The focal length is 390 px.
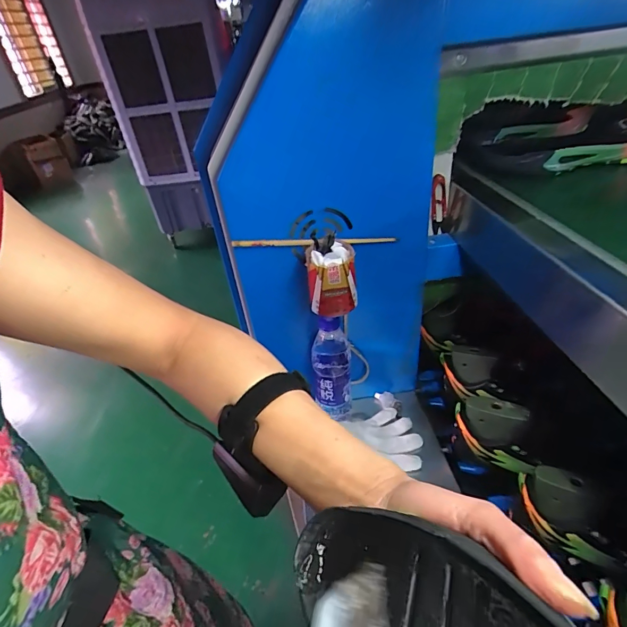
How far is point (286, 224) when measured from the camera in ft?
2.65

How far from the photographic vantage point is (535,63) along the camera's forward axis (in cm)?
47.5

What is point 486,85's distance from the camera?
481mm

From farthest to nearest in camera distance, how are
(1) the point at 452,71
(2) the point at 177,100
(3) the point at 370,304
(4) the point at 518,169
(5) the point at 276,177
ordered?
(2) the point at 177,100
(5) the point at 276,177
(3) the point at 370,304
(4) the point at 518,169
(1) the point at 452,71

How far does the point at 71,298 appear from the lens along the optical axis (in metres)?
0.24

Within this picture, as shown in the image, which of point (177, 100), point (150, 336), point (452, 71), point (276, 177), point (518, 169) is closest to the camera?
point (150, 336)

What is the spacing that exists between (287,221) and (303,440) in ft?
1.97

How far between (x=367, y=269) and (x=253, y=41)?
0.39 meters

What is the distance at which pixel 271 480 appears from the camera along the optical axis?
0.31 m

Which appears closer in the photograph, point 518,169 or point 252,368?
point 252,368

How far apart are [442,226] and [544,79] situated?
21.3 centimetres

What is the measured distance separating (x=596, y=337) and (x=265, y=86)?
2.112ft

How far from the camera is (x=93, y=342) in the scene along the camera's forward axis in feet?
0.92

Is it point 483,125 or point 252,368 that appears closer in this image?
point 252,368

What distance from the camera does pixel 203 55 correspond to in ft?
7.62

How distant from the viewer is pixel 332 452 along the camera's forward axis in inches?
10.28

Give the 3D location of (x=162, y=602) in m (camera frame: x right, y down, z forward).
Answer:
(-0.116, 0.223, 0.304)

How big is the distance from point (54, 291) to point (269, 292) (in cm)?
38.6

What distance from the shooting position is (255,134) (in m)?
0.70

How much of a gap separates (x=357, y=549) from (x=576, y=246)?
1.173 feet

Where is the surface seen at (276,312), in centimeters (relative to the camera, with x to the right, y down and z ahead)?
(-6.0, -0.1, 62.8)

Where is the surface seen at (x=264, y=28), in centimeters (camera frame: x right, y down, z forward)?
(-6.9, -40.3, 55.8)
